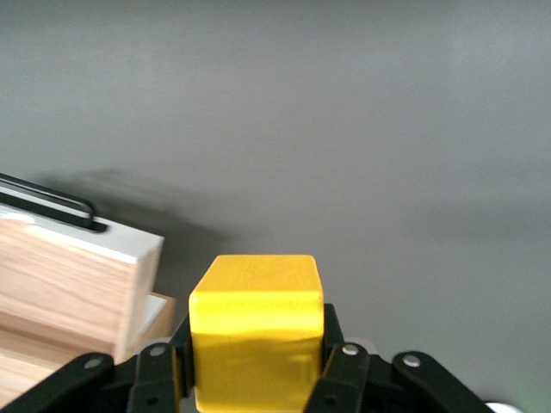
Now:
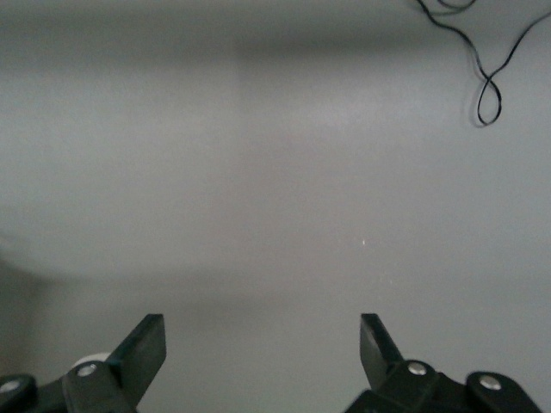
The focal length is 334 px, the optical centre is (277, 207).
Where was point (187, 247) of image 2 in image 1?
[379, 198]
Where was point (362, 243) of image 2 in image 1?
out of view
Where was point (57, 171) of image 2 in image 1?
[235, 120]
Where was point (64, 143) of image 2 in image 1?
[243, 87]
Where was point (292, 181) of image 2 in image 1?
[509, 119]
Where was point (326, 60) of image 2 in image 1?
out of view
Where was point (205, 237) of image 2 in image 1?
[400, 186]
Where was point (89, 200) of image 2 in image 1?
[272, 151]
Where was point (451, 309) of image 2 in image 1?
out of view
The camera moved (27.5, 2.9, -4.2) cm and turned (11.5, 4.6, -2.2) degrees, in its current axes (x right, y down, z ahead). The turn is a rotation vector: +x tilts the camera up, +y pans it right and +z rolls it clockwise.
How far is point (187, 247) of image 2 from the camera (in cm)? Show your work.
Same point in image 1: (379, 198)
Lens distortion: small
Corrected for the turn = (379, 198) rotated by (-11.5, -4.6, 2.2) degrees = (351, 269)
Disparity in x = 351 - 187 = 164 px
Pixels from centre = 351 - 277 = 74 px
Depth = (focal length * move right - pixels from centre * move ahead) / disparity = (334 * 27.5 - 74 * (-4.2)) / 164 = (9185 - (-310.8)) / 164 = 9495.8 / 164 = 57.9 cm
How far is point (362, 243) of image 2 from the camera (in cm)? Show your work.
Same point in image 1: out of view, so can't triangulate
Depth by eye ~ 57.3 cm
